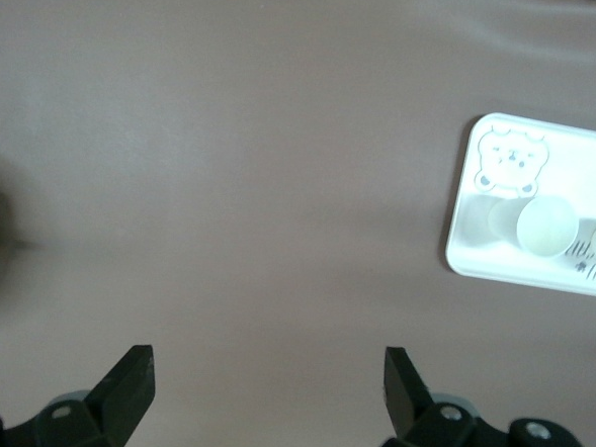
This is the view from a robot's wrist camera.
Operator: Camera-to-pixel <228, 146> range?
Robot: Around 0.510 m.
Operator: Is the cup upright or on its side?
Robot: Upright
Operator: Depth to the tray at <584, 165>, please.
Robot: That's 0.545 m.
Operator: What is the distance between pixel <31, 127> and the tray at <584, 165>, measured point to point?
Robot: ~0.741 m
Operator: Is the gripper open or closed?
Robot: Open
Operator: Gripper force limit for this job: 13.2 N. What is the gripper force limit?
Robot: 13.2 N
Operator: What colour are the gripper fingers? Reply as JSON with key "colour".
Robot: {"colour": "black"}
